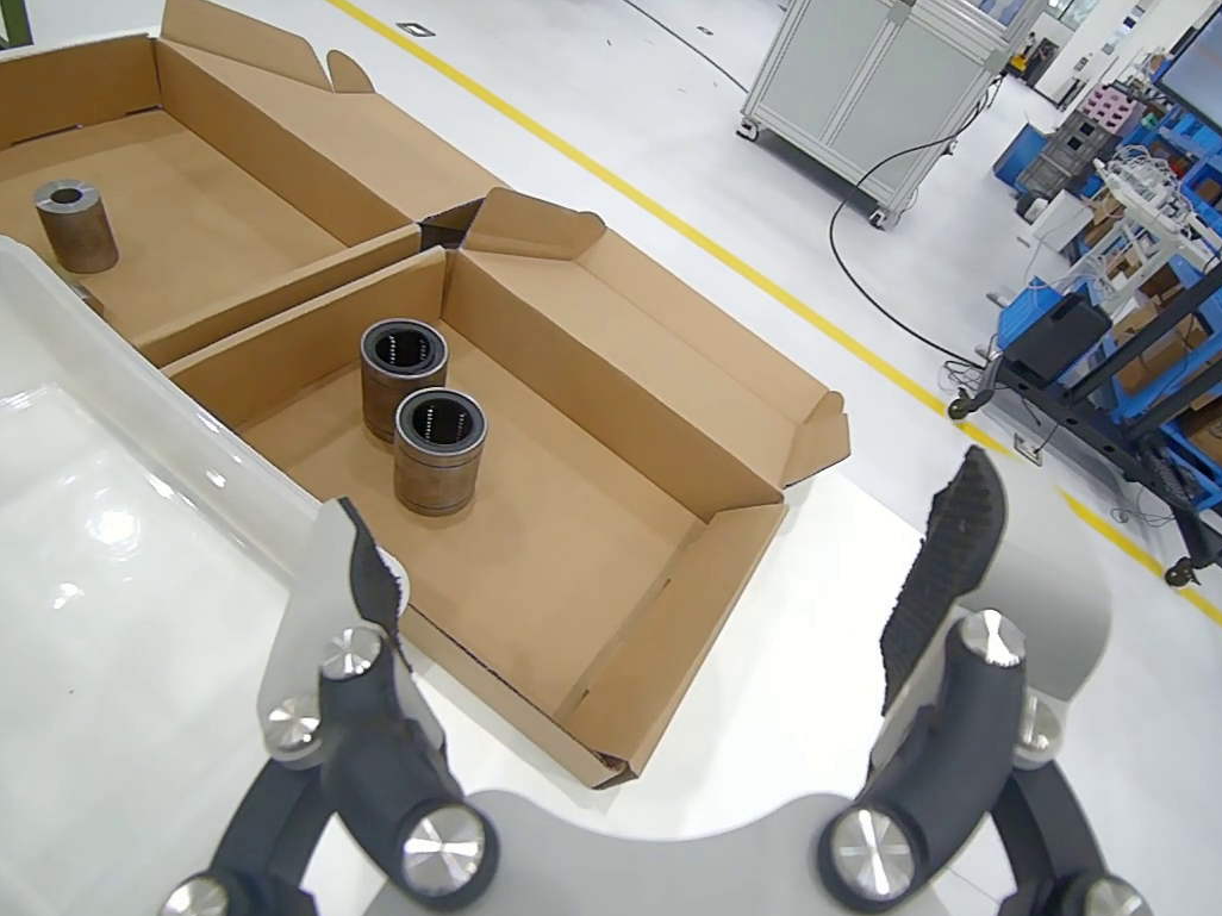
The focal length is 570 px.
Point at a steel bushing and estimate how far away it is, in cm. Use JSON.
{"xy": [404, 355], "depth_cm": 37.6}
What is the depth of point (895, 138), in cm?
263.4
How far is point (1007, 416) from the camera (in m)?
2.129
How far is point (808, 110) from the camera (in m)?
2.703
